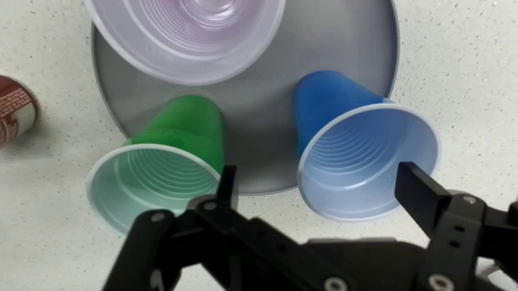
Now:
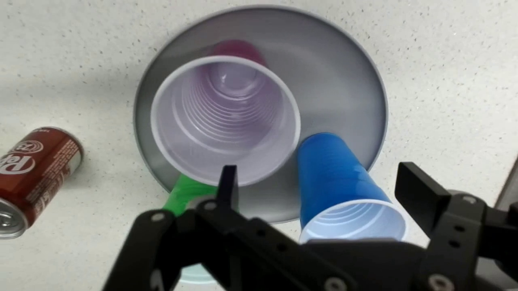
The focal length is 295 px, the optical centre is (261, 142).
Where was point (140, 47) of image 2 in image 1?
out of view
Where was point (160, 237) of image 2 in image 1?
on the gripper
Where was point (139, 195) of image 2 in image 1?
hidden
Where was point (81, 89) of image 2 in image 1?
[30, 21]
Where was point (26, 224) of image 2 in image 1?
out of view
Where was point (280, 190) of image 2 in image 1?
[276, 150]
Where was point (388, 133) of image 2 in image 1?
[400, 69]
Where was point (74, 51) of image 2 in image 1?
out of view
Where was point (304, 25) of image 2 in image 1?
out of view
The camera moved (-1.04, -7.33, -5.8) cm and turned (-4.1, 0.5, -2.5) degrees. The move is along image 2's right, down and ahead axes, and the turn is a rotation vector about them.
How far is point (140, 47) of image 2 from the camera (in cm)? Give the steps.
Match in image 1: out of view, so can't triangulate
Depth ≈ 27.5 cm
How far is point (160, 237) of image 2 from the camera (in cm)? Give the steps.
Match in image 1: it moves with the camera, so can't triangulate
Depth ≈ 9.4 cm
